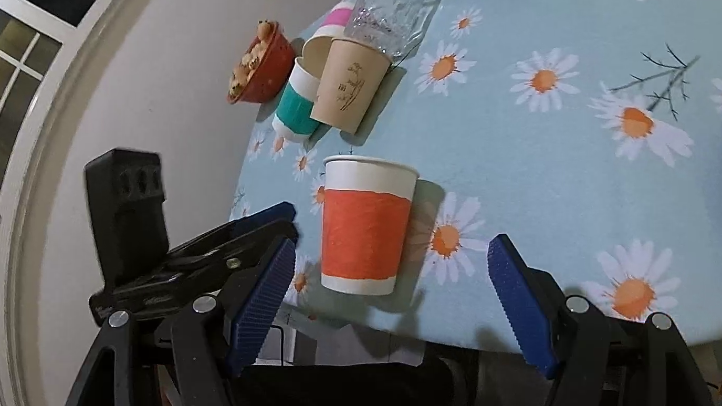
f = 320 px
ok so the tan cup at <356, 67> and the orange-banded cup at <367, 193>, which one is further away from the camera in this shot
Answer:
the tan cup
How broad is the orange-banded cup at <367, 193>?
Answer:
~5.7 cm
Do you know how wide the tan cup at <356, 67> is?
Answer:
~5.6 cm
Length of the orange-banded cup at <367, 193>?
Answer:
~9.1 cm
